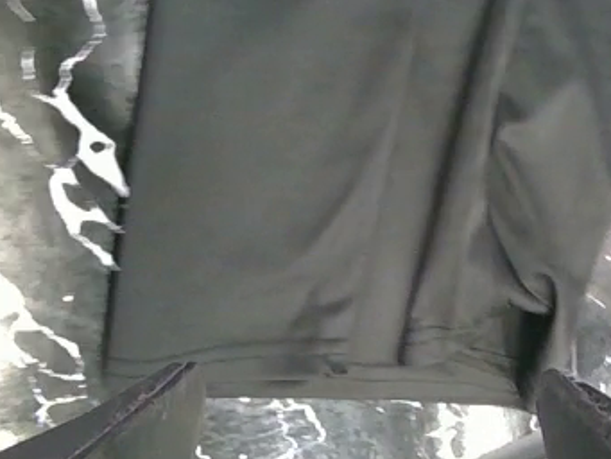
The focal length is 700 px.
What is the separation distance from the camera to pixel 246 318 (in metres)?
0.296

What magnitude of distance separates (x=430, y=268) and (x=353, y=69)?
9.7cm

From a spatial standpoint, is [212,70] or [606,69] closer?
[212,70]

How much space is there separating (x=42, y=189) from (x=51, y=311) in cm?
4.6

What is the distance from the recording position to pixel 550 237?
338 mm

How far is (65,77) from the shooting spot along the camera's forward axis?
251 mm

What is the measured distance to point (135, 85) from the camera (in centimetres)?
25.9

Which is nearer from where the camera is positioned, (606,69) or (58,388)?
(58,388)

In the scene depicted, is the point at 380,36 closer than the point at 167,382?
No

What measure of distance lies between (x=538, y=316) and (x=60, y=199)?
232 mm

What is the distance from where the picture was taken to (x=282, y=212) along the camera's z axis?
0.289 metres

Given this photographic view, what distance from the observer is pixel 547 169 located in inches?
12.88

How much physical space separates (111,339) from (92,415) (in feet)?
0.575

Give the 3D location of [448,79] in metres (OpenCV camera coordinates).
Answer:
(0.061, -0.063, 0.298)

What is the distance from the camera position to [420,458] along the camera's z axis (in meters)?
0.348

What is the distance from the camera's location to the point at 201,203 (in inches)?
10.91

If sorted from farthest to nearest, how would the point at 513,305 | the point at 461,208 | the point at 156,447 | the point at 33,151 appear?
1. the point at 513,305
2. the point at 461,208
3. the point at 33,151
4. the point at 156,447

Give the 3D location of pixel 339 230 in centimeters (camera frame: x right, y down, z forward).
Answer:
(1.5, 0.1, 30.0)

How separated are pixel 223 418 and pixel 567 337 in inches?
7.35

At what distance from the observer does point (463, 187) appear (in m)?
0.314

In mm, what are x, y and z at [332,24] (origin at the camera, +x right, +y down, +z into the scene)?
(11, -78, 275)

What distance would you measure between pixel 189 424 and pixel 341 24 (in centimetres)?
18.5

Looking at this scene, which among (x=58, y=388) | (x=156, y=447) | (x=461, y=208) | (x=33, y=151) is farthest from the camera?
(x=461, y=208)
